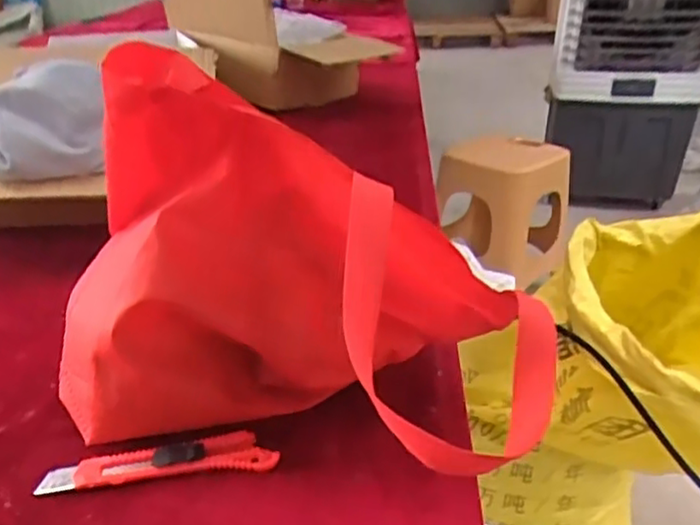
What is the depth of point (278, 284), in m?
0.375
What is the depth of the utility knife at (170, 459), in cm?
44.8
